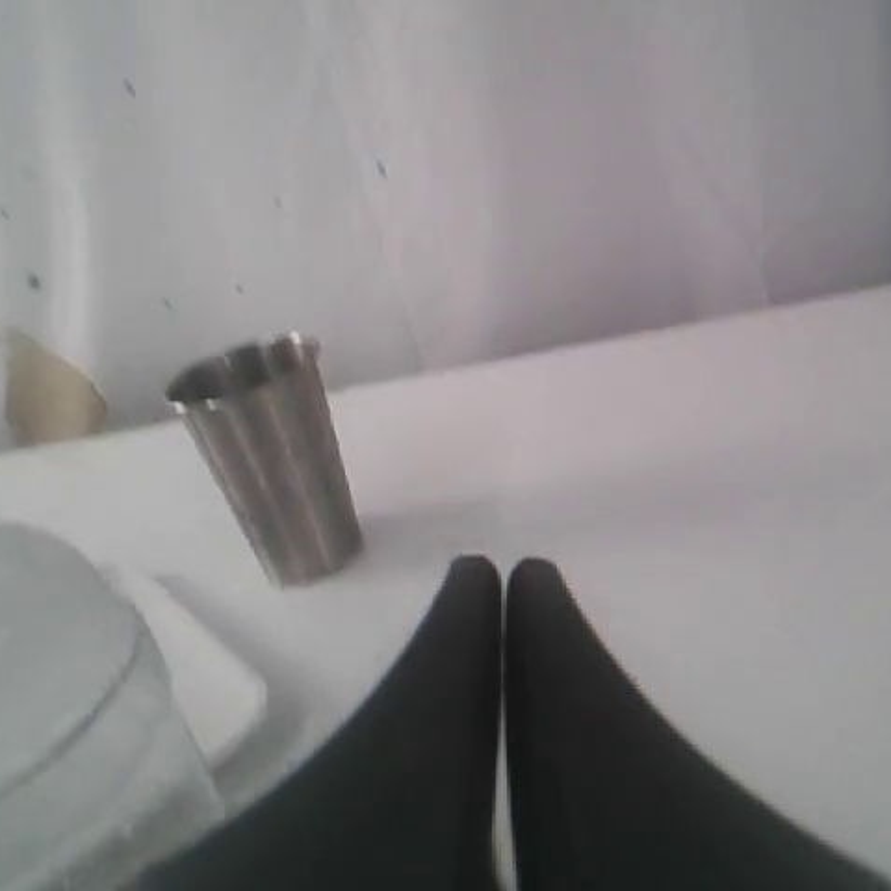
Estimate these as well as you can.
Let me know the depth of the tumbler.
0.53 m
Which direction and how far sideways to align the fingertips with the tumbler?
Left: 0.13 m
